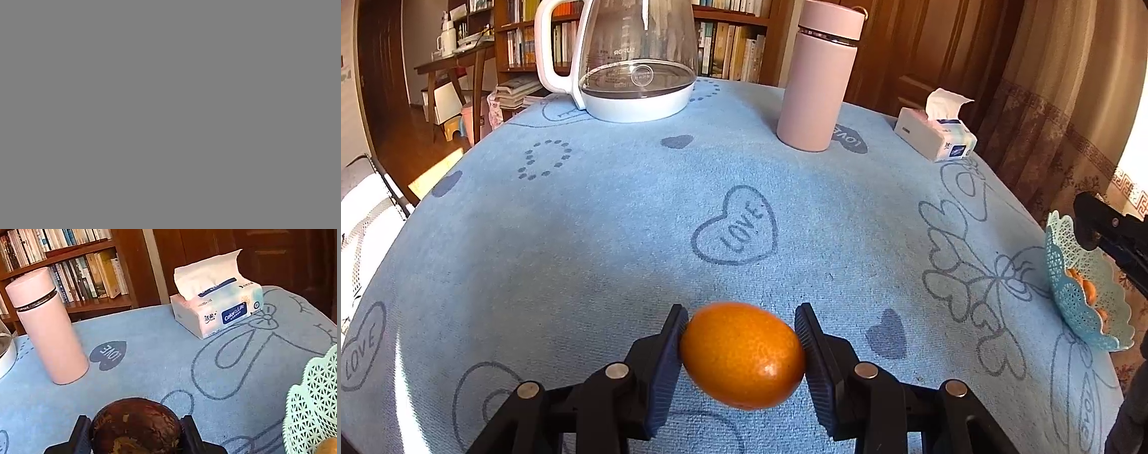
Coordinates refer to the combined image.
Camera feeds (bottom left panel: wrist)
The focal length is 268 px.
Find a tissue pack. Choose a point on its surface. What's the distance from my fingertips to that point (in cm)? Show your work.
Where the fingertips would meet: at (135, 429), depth ≈ 12.9 cm
Tissue pack: at (216, 312), depth ≈ 36.5 cm
Forward = object depth − fingertip depth = 36.5 − 12.9 = 23.6 cm
Right of the fingertips ≈ 11.8 cm
Down from the fingertips ≈ -9.8 cm
Straight-line distance = √(forward² + right² + down²) = √(23.6² + 11.8² + (-9.8)²) = 28.1 cm
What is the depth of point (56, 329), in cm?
34.4
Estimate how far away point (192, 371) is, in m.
0.32
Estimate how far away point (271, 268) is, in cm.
98.8
